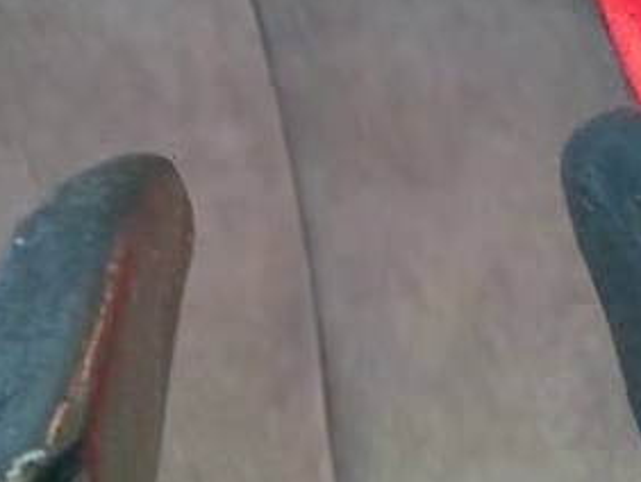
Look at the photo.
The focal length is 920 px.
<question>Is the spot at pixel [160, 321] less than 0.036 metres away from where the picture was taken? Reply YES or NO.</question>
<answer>NO.</answer>
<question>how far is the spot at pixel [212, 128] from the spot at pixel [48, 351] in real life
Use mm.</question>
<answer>358</answer>
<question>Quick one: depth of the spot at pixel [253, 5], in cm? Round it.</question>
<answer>47</answer>
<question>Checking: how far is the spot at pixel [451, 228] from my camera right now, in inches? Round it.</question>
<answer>17</answer>
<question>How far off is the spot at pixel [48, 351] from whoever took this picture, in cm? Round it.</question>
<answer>6</answer>
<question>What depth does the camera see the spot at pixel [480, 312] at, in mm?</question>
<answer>409</answer>
